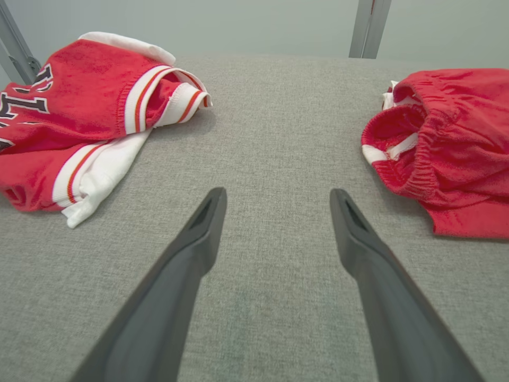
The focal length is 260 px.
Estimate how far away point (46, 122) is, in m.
0.197
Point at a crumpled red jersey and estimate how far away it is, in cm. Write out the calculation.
Position in the image: (63, 117)
Edges: (2, 192), (161, 48)
Size in the image = sqrt((161 - 2)^2 + (192 - 48)^2) = 215 px
Real size ≈ 16.6 cm
Depth = focal length * real size / size in the image = 260 * 16.6 / 215 = 20.1 cm
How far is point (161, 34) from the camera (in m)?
0.697
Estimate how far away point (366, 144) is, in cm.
20.8
